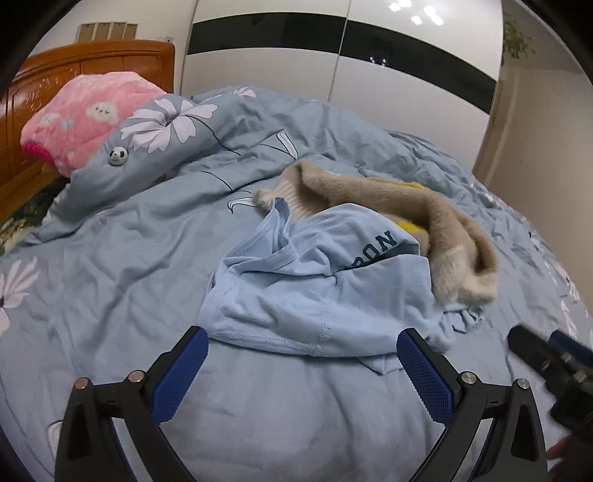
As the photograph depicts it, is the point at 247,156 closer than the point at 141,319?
No

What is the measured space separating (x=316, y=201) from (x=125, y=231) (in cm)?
24.3

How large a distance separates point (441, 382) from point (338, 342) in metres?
0.10

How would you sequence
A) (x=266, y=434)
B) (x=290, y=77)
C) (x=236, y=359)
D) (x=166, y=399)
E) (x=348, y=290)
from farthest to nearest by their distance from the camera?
1. (x=290, y=77)
2. (x=348, y=290)
3. (x=236, y=359)
4. (x=266, y=434)
5. (x=166, y=399)

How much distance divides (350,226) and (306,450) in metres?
0.18

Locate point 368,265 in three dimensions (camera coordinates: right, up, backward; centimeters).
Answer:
(5.9, -0.5, -19.1)

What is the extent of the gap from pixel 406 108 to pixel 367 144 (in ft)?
3.06

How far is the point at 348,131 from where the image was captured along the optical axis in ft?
1.67

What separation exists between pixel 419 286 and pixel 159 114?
0.46 m

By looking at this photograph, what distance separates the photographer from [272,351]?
17.0cm

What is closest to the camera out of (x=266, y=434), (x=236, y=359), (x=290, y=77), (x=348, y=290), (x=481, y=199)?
(x=266, y=434)

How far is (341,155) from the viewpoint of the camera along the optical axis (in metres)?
0.51

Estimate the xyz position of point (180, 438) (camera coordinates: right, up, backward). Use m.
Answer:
(-0.084, -0.126, -0.107)

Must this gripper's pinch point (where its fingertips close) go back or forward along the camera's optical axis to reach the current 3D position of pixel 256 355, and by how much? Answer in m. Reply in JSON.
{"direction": "forward", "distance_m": 0.036}

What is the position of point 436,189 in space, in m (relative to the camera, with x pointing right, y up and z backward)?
(0.357, 0.184, -0.497)

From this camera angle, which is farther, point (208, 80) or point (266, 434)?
point (208, 80)

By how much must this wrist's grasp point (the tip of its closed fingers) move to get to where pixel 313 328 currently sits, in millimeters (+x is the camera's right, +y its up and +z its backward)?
(10, -14, -28)

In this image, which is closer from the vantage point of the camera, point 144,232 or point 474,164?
point 144,232

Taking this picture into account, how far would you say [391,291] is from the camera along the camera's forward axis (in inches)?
7.04

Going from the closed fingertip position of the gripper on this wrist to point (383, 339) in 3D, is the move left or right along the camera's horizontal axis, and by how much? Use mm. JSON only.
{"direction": "right", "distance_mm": 65}

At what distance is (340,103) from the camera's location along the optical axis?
1106 millimetres

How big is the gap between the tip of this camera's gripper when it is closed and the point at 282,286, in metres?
0.06

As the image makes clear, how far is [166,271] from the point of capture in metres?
0.21

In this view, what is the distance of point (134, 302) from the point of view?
0.17 m

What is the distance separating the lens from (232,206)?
29.4 cm

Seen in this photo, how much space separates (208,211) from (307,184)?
0.14 meters

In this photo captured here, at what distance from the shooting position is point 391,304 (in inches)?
7.04
